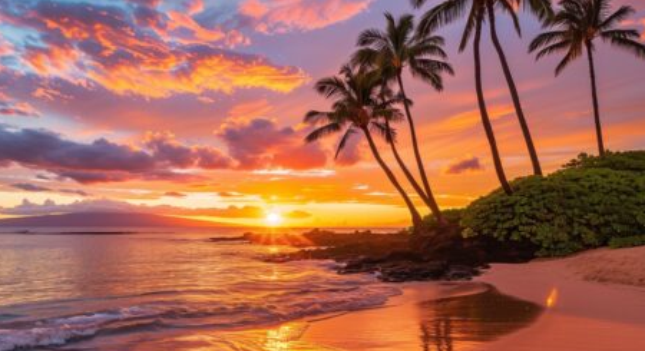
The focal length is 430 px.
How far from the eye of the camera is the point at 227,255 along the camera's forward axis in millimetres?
34559

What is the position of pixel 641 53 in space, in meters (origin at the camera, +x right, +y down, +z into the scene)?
(20.67, -7.89, 31.37)

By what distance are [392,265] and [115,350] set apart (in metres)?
14.4

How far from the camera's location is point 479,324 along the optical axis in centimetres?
733

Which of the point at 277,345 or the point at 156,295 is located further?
the point at 156,295

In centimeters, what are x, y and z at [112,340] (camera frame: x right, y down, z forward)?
(-361, 283, 699)

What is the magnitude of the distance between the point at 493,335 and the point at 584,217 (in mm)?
14912

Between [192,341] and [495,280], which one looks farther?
[495,280]

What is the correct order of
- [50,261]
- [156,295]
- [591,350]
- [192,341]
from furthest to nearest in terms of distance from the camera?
1. [50,261]
2. [156,295]
3. [192,341]
4. [591,350]

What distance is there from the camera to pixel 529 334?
250 inches

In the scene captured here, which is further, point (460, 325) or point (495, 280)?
point (495, 280)

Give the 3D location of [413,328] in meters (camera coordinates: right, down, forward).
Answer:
(1.44, 2.50, 7.14)

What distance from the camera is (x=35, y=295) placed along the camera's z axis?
13080 mm

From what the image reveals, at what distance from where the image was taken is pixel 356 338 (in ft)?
21.5

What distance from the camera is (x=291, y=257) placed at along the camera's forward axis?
99.8 ft

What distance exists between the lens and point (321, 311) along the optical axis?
32.0 feet

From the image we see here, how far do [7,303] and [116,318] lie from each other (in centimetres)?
562

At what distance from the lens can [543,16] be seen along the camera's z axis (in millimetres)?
22110

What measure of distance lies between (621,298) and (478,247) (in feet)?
36.0

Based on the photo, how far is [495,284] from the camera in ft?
43.1

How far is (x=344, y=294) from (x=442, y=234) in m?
12.6

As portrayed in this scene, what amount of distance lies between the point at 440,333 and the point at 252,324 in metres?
3.60

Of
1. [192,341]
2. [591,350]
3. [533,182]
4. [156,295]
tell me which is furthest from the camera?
[533,182]
